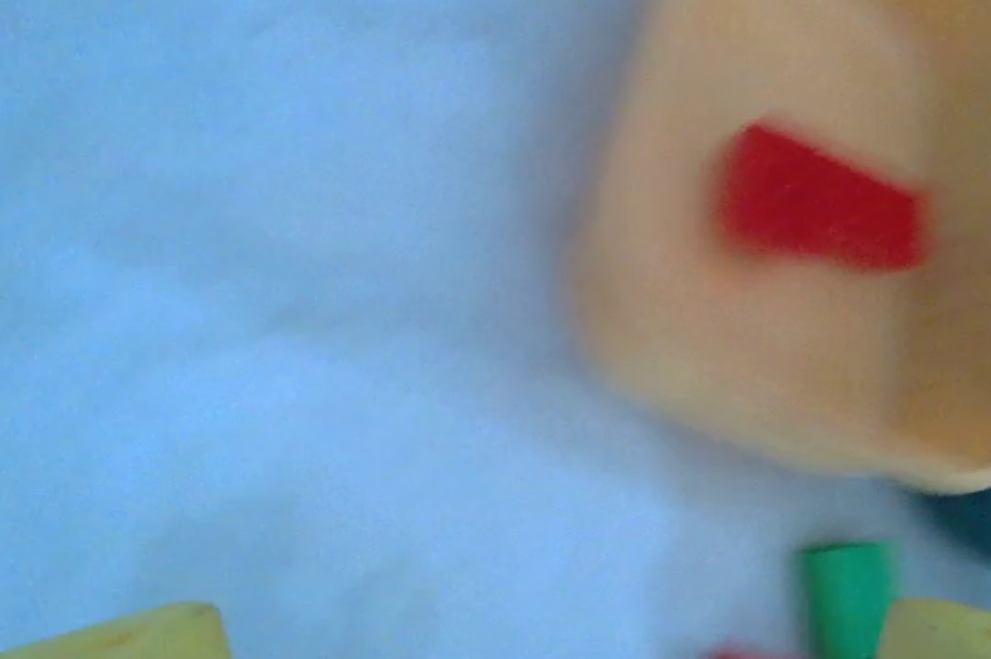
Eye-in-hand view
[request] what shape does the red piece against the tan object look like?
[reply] it looks like a rough four-sided block that's a bit wedge-like.
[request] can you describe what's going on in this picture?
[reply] it's a close view of a light blue surface with a tan, open container-like object on the right and a red piece showing against it. a green piece sits near the bottom right, with a bit of something red beside it. two pale yellow gripper tips poke in at the bottom edge.
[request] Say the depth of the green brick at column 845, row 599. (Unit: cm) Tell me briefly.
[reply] 24.6 cm from the camera.
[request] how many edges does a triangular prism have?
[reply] a triangular prism has nine edges.
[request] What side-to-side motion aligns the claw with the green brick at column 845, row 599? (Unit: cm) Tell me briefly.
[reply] Approximately 10.2 cm right.
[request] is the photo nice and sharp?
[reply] no, it's pretty blurry, with soft edges on most things.
